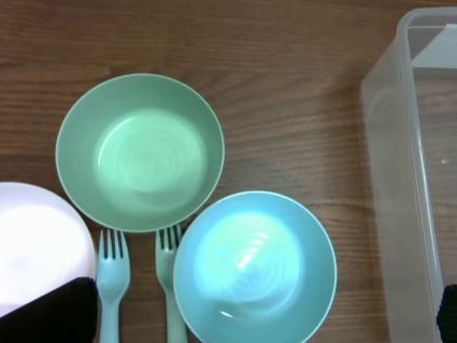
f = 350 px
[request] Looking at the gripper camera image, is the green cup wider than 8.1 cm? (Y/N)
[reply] Y
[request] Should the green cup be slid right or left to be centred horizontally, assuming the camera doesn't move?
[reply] Right
